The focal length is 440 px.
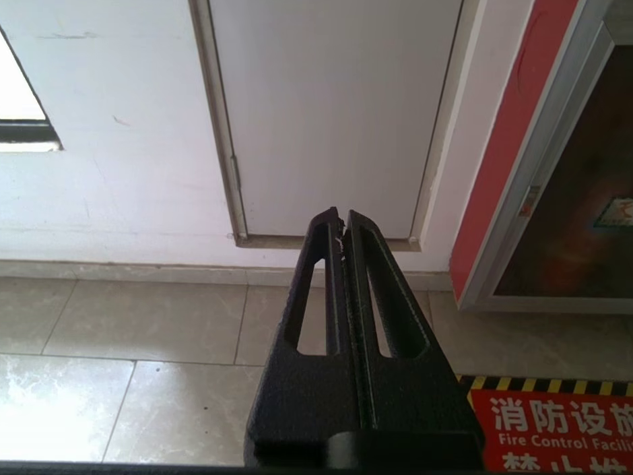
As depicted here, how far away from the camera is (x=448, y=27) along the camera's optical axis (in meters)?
0.896

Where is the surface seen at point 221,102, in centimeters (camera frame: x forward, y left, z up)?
(103.0, 22.5, 31.9)

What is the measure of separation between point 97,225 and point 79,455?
637mm

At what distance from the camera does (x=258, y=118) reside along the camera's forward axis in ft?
3.466

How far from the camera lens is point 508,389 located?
4.014 ft

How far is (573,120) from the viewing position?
2.618 feet

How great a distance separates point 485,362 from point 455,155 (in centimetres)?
62.0

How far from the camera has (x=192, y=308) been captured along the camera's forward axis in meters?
1.405

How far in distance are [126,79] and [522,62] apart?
0.830 meters

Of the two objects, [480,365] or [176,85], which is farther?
[480,365]

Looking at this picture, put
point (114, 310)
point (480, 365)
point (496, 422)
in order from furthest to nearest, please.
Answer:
point (114, 310) > point (480, 365) > point (496, 422)

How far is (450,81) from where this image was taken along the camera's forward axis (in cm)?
97.7

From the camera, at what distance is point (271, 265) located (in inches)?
55.42

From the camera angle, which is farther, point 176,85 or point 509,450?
point 509,450

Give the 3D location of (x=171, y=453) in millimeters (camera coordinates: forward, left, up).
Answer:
(1106, 374, -555)

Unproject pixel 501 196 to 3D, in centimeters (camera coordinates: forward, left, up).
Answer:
(94.9, -39.6, 8.9)

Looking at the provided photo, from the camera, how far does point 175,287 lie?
145.7cm

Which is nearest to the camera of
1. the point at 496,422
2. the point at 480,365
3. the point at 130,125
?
the point at 130,125

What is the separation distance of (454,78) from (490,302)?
1.953ft

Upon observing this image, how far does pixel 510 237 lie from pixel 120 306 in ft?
3.864

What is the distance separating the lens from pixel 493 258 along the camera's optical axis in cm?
106.8

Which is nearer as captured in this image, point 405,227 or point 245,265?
point 405,227

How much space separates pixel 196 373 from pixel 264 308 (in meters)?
0.288
